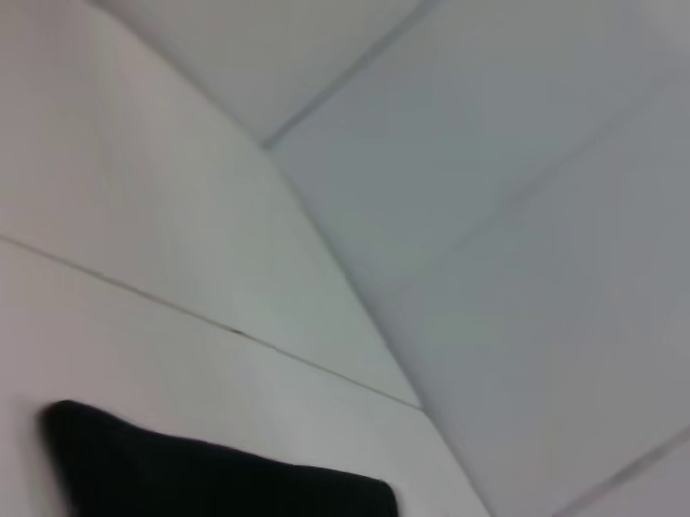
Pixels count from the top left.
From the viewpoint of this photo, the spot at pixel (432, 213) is 96.2 cm away.
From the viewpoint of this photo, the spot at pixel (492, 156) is 94.2 cm away.
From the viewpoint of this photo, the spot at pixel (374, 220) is 100.3 cm away.
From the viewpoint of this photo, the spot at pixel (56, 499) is 26.8 cm away.
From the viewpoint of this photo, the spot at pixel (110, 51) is 77.0 cm away.
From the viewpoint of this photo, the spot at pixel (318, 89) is 109.2 cm away.
